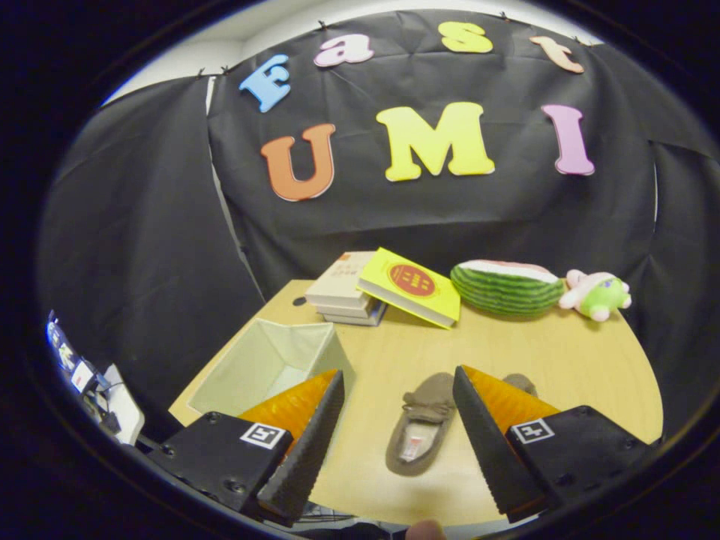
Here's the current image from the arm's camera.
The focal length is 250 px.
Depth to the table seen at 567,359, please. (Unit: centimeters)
33.2 cm or so.
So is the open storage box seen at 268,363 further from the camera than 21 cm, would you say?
Yes
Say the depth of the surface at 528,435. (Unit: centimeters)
That's 5.0 cm.
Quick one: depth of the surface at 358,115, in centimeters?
Depth: 64.4 cm.
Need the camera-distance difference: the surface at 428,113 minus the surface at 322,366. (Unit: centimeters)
Around 22.5 cm deeper.
